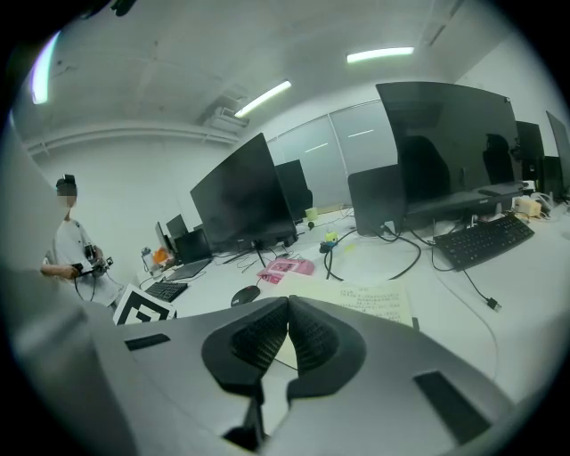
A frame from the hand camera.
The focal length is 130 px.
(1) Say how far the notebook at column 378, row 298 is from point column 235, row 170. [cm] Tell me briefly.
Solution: Going straight from the notebook at column 378, row 298 to point column 235, row 170 covers 60cm.
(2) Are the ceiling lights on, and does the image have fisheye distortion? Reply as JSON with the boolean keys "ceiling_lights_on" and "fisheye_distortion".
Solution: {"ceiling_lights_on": true, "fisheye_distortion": true}
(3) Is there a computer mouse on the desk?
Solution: Yes, there is a black computer mouse on the desk.
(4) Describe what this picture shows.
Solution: A wide-angle view from above a black-jawed gripper shows a white office desk with monitors, keyboards, cables and papers, and a person in a white shirt standing at the left.
